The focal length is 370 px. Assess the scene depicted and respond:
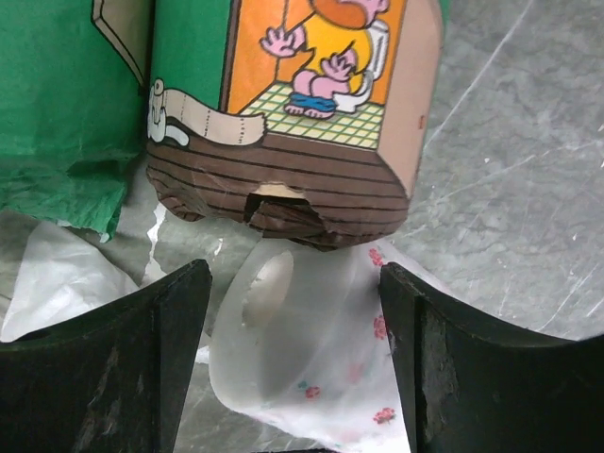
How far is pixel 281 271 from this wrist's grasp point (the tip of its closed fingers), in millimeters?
26

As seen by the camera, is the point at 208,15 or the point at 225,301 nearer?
the point at 208,15

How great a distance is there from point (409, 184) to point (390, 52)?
0.147 ft

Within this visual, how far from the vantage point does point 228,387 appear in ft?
0.53

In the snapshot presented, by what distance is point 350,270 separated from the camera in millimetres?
144

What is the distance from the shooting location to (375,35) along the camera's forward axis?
10.3 cm

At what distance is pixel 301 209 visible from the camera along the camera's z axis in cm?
11.3

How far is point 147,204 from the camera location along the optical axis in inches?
7.85

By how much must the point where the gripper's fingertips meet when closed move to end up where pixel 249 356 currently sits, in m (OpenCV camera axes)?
(-0.022, 0.039, 0.007)

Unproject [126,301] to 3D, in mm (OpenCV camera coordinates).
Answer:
(-47, 20, 95)

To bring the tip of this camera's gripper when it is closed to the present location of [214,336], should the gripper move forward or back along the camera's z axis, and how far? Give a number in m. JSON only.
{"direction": "forward", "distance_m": 0.045}

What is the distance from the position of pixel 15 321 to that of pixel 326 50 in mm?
172

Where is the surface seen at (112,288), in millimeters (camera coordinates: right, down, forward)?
(-93, 30, 174)

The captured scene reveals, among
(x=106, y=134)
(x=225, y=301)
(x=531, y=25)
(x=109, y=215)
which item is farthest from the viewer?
(x=531, y=25)

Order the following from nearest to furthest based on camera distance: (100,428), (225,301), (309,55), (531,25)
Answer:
(100,428), (309,55), (225,301), (531,25)

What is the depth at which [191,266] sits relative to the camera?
0.13m

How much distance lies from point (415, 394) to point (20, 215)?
0.20 metres

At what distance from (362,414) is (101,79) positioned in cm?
15.2

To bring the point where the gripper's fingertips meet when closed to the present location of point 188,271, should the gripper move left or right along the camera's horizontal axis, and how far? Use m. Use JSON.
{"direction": "left", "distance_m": 0.037}

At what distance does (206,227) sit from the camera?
0.21 metres

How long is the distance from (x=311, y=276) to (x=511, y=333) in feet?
0.28

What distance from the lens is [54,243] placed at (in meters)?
0.19

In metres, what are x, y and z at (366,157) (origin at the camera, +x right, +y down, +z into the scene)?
(0.018, -0.020, 0.113)

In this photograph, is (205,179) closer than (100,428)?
No

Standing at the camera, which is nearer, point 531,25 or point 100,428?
point 100,428

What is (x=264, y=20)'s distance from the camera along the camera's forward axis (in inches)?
3.75

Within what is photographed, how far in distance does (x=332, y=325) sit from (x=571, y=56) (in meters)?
0.28
